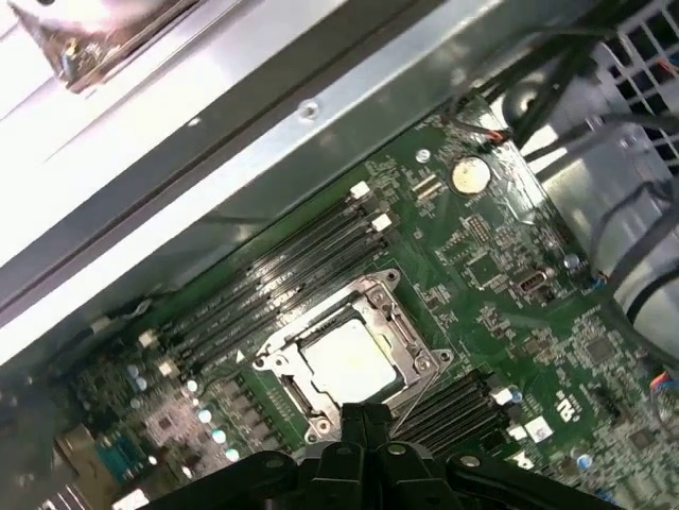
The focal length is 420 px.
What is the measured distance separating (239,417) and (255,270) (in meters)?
0.093

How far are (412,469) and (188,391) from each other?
0.197m

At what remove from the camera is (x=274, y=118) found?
0.303 feet

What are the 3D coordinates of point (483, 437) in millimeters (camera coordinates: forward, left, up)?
(242, -84, -102)

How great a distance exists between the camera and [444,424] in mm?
248

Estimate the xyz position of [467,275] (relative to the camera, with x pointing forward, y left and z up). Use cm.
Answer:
(24.1, -7.4, -0.8)

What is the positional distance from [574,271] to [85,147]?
316mm

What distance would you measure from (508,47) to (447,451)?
0.223 m

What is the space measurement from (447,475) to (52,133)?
0.311 m

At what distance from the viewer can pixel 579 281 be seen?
0.774 ft

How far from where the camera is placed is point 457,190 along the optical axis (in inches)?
9.21

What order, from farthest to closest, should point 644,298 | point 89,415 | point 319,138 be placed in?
point 89,415 > point 644,298 > point 319,138

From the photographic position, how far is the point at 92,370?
26.7 centimetres

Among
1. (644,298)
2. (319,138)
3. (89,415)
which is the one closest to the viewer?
(319,138)

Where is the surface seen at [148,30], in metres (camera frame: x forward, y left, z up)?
(0.260, 0.119, 0.145)

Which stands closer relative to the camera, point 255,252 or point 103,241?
point 103,241

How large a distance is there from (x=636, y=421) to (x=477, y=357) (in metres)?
0.098

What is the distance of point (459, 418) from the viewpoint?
247mm

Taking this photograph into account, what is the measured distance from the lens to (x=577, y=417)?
0.244m

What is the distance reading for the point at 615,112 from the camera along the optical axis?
240mm

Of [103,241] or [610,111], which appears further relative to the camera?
[610,111]

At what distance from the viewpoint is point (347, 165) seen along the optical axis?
233mm
